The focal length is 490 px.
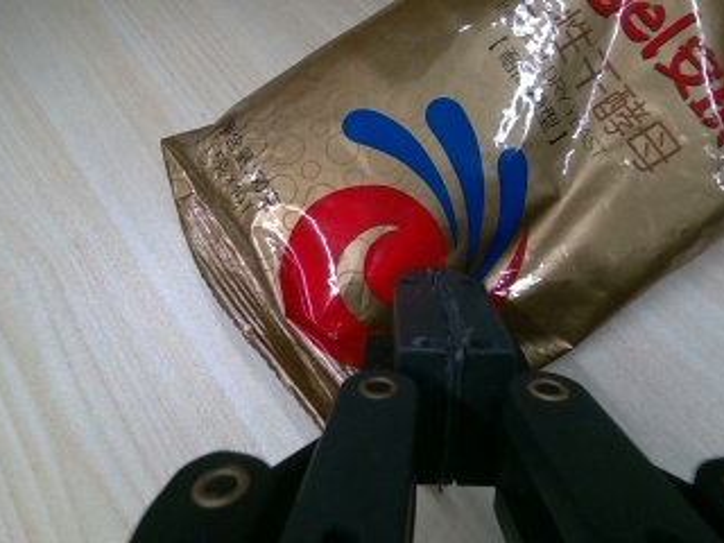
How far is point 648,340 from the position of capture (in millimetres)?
101

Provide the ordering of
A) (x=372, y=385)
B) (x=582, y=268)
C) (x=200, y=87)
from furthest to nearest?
(x=200, y=87)
(x=582, y=268)
(x=372, y=385)

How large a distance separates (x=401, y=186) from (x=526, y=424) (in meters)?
0.055

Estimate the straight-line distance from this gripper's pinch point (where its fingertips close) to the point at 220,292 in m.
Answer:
0.046

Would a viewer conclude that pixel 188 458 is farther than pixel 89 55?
No

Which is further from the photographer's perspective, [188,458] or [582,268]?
[188,458]

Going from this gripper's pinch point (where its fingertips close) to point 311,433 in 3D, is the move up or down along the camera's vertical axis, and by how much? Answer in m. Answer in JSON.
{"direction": "down", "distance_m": 0.027}

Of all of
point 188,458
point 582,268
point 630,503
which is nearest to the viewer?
point 630,503

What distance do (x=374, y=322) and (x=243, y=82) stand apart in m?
0.091

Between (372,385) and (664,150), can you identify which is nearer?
(372,385)

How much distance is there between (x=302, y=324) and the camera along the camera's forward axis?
97 mm

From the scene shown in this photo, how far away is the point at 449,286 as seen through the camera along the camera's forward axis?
0.083 meters

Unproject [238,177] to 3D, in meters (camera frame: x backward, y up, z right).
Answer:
(-0.110, 0.021, -0.027)

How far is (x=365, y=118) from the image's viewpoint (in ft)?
0.344

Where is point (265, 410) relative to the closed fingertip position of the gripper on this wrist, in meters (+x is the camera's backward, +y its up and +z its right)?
(-0.001, -0.023, -0.036)

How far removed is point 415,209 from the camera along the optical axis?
0.098 m

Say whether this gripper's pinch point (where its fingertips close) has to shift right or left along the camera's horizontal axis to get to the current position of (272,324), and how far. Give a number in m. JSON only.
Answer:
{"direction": "left", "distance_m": 0.033}

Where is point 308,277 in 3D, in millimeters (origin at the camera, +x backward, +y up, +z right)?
(-100, -1, -11)

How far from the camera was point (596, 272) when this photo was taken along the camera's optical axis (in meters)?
0.092

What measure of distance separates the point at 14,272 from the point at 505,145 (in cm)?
13.2

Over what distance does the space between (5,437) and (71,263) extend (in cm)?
4.5

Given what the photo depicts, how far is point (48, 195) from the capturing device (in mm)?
143

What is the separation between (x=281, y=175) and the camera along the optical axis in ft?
0.349

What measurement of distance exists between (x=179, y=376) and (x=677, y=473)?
11.0 cm

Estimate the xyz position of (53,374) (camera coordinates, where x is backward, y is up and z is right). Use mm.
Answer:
(-126, -26, -77)

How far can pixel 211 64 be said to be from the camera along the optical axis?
14.6cm

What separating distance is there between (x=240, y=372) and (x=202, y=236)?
0.033 meters
